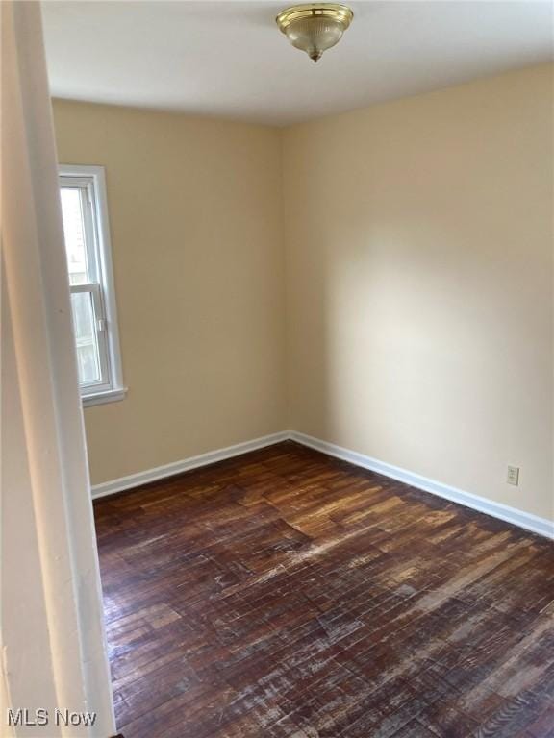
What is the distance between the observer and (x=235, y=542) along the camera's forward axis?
318cm

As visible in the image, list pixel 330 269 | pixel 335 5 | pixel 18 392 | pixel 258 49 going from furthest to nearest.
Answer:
pixel 330 269 > pixel 258 49 > pixel 335 5 > pixel 18 392

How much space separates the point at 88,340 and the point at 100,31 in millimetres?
1994

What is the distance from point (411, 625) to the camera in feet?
7.99

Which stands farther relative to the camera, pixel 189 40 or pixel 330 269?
pixel 330 269

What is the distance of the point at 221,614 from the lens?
2.56 m

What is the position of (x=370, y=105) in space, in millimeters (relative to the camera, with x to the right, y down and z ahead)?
(591, -1663, 3584)

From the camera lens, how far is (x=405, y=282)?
3.63 meters

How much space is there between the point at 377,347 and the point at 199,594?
2012 millimetres

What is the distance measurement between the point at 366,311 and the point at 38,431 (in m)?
3.59

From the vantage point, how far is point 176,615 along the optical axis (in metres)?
2.56

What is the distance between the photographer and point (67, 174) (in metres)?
3.41

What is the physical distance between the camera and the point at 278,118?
3922mm

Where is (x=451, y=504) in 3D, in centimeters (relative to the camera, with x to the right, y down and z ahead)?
(109, 84, 354)

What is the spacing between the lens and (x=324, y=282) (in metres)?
4.20

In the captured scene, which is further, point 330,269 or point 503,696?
point 330,269

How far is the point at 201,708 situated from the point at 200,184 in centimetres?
316

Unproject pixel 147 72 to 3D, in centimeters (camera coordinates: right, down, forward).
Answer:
(-62, -142, 272)

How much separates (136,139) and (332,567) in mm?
2839

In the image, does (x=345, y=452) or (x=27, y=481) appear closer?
(x=27, y=481)

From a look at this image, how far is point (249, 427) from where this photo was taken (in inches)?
179

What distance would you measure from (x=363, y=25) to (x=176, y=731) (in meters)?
2.66

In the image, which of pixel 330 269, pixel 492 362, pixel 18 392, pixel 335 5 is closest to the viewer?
pixel 18 392
